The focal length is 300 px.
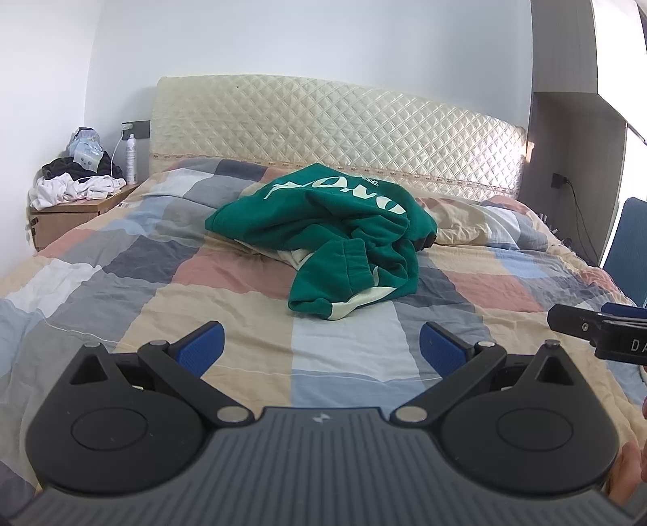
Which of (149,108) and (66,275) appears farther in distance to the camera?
(149,108)

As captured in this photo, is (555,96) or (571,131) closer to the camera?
(555,96)

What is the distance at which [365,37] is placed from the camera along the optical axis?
3.912 feet

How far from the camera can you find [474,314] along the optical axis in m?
0.55

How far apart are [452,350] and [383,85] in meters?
1.47

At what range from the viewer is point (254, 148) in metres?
1.22

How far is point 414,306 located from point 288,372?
0.29m

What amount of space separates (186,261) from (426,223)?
22.57 inches

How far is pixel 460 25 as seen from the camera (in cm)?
118.3

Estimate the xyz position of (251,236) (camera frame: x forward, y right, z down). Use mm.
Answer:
(688, -172, -45)

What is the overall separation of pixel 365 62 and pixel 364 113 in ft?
0.97

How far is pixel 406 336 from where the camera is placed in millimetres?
478

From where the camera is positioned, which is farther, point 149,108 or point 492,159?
point 492,159

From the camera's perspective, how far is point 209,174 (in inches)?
39.21

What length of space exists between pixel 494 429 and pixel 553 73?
1889mm

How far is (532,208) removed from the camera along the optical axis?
1.53 m

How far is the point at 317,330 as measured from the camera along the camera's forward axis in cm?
47.2

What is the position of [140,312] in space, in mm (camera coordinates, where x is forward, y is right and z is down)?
(427, -303, 91)

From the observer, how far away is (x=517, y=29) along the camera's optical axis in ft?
3.85

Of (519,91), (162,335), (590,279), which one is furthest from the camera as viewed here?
(519,91)

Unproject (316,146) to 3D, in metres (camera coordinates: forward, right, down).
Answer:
(1.249, -0.046, -0.464)

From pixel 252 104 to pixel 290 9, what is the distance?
1.807ft

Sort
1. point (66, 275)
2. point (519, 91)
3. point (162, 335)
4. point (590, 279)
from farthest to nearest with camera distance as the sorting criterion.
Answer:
point (519, 91)
point (590, 279)
point (66, 275)
point (162, 335)
